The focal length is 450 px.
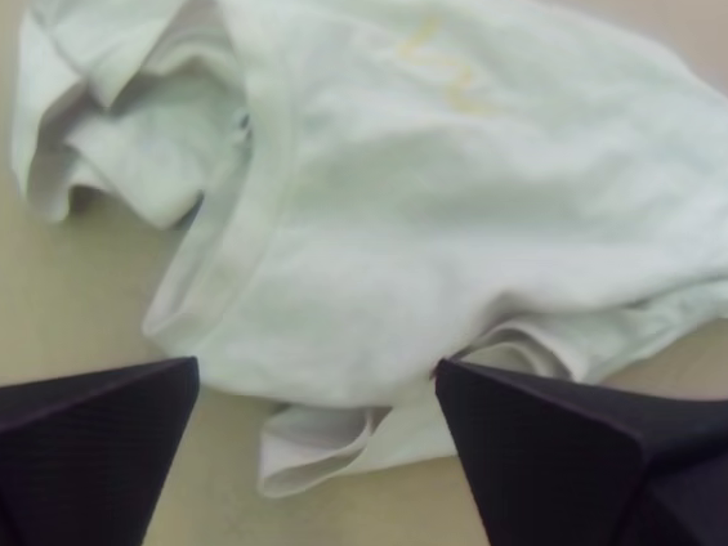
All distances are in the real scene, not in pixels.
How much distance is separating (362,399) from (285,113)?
4.27 inches

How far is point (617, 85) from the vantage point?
0.19 meters

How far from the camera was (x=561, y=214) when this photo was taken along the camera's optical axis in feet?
0.61

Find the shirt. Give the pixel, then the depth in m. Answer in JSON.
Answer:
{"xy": [400, 197], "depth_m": 0.172}

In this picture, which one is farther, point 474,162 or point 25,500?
point 474,162

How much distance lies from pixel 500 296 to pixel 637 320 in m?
0.10

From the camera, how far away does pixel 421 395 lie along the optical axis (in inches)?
6.53

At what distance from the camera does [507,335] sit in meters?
0.17

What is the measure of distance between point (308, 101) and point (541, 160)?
10.8 centimetres

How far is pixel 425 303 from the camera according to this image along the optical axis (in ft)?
0.52

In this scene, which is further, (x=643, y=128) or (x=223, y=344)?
(x=643, y=128)

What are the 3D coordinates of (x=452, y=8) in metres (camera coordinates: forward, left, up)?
(0.190, -0.047, 0.130)

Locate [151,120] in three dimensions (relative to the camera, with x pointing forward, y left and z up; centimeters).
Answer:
(17.1, 9.2, 6.7)

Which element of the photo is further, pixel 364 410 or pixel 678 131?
pixel 678 131

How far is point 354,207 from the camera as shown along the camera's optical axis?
16.8 cm

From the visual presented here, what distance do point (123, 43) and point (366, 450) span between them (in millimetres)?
197

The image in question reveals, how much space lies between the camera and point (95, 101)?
6.12 inches

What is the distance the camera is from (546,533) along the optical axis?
0.07m
